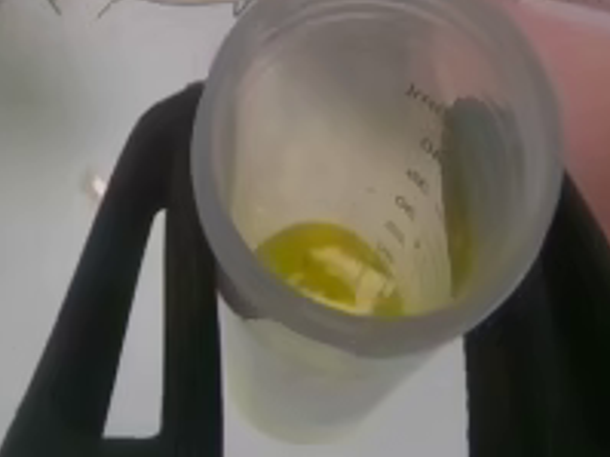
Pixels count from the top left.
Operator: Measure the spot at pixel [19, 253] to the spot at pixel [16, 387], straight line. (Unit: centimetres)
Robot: 3.9 cm.
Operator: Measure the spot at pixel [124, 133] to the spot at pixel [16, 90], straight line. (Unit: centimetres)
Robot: 3.1 cm.
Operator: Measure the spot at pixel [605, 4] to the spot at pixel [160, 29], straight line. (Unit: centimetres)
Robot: 12.1 cm.
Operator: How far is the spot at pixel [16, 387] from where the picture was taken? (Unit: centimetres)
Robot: 28.1 cm.
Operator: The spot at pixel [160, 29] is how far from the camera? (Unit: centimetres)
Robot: 27.0 cm.
